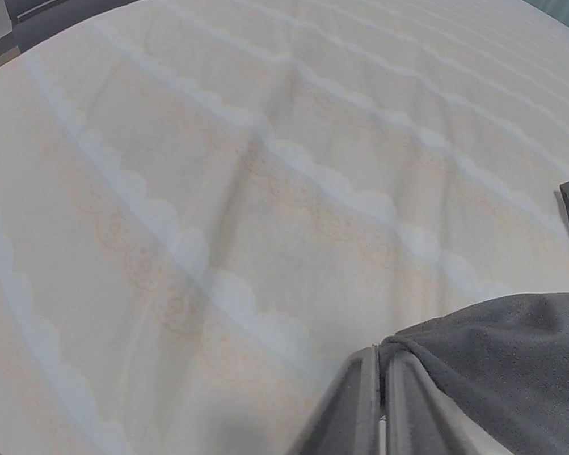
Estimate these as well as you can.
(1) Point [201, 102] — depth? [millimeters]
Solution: 194 mm
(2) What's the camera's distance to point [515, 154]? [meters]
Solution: 0.17 m
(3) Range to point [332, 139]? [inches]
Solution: 7 in
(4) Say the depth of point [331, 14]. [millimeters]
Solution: 293 mm
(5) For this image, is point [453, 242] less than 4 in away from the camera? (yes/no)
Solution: no
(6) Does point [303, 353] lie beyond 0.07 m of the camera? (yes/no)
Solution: yes
